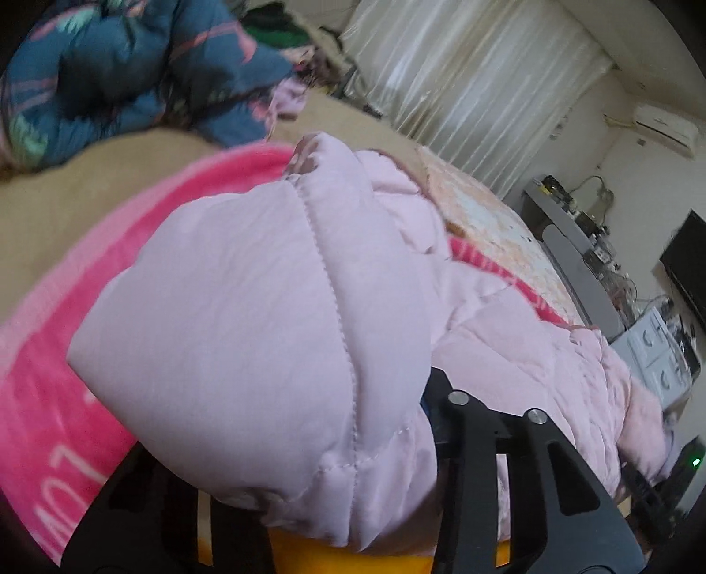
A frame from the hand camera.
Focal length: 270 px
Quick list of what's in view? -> A pale pink quilted item, a bright pink blanket, a blue patterned bundle of fabric, light curtains, a wall air conditioner, a dark wall-mounted screen, a white drawer unit and black gripper fingers.
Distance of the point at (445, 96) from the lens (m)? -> I'd estimate 1.87 metres.
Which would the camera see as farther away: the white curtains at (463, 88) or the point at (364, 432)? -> The white curtains at (463, 88) sits farther back.
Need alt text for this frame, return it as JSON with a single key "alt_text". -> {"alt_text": "Wrist camera view of a black gripper at a pale pink quilted item on a bright pink blanket, in a room with light curtains."}
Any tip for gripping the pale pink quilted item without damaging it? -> Pinch a thick fold of the fabric gently and lift slowly so the stitching doesn't snag or tear.
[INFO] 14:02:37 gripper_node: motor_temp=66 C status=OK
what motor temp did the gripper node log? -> The gripper node logged a motor temp of 66 C.
